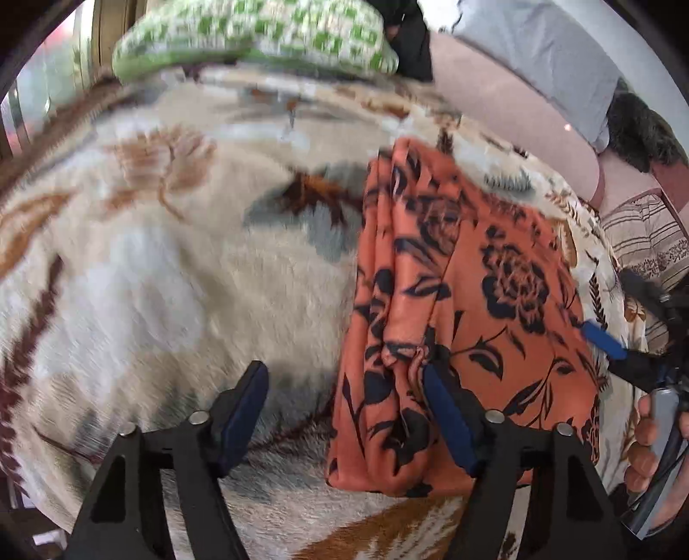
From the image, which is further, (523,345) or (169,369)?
(523,345)

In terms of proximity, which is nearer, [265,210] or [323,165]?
[265,210]

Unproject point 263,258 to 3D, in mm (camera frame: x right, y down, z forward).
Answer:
(-51, -24, 163)

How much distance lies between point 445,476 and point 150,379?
0.154 metres

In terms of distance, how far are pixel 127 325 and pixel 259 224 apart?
0.112 m

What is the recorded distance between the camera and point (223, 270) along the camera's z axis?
14.8 centimetres

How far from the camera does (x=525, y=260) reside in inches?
6.97

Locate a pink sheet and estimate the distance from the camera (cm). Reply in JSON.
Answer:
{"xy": [508, 99], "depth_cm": 38.9}

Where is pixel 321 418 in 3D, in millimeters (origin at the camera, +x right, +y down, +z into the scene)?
(-12, 65, 131)

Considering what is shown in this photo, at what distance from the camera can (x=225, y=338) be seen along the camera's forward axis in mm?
132

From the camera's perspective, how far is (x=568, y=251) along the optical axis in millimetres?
355

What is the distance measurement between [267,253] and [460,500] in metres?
0.209

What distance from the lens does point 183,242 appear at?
14.2 cm

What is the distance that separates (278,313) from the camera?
150mm

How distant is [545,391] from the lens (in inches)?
4.97

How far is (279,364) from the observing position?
13.7 cm

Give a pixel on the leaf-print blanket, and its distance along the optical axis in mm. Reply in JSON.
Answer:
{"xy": [172, 280], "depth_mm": 130}

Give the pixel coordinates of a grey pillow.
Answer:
[556, 56]

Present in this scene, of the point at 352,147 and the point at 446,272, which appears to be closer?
the point at 446,272

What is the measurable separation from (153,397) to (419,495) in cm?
13.9
